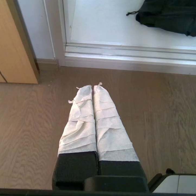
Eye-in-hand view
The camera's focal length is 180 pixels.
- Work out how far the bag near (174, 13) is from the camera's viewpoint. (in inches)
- Close to 37.1 inches.
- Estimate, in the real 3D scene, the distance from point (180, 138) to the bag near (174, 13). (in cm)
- The distance is about 60.7 centimetres.
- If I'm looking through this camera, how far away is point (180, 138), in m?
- 0.816 metres.
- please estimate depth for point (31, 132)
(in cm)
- I'd say 74.1 centimetres.
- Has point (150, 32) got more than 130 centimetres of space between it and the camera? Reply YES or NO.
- NO.
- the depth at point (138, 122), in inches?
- Around 32.6 inches.
